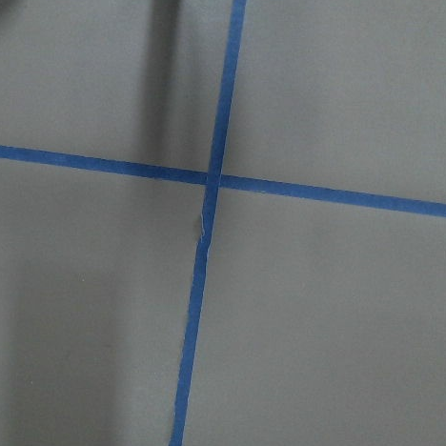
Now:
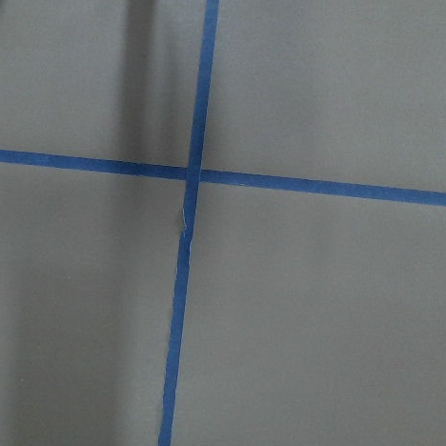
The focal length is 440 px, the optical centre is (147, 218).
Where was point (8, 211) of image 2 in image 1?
[22, 210]
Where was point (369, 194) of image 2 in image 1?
[391, 206]
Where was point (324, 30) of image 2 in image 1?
[352, 38]
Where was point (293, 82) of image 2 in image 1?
[318, 89]
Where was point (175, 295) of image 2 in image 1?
[191, 302]
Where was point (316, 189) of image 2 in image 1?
[338, 198]
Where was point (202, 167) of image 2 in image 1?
[222, 172]
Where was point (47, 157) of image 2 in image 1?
[64, 157]
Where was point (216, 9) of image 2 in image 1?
[243, 11]
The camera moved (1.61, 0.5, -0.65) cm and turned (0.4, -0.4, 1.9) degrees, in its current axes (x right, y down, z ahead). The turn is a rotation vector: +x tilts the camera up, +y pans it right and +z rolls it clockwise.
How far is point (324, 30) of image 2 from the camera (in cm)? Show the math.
Same point in image 1: (352, 38)
Lens distortion: small
Without the rotation = (352, 38) rotated by (-0.4, 0.4, -1.9) degrees = (349, 34)
Shift in x = 349 − 324 = 25 px
Pixels from centre = 349 − 147 = 202 px
Depth = (focal length × move right − pixels from centre × move ahead) / shift = (440 × 1.61 − 202 × (-0.65)) / 25 = (708.4 − (-131.3)) / 25 = 839.7 / 25 = 33.6 cm
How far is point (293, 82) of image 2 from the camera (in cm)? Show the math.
Same point in image 1: (318, 89)
Lens distortion: small
Without the rotation = (318, 89) rotated by (-0.4, 0.4, -1.9) degrees = (317, 86)
Shift in x = 317 − 293 = 24 px
Pixels from centre = 317 − 147 = 170 px
Depth = (focal length × move right − pixels from centre × move ahead) / shift = (440 × 1.61 − 170 × (-0.65)) / 24 = (708.4 − (-110.5)) / 24 = 818.9 / 24 = 34.1 cm
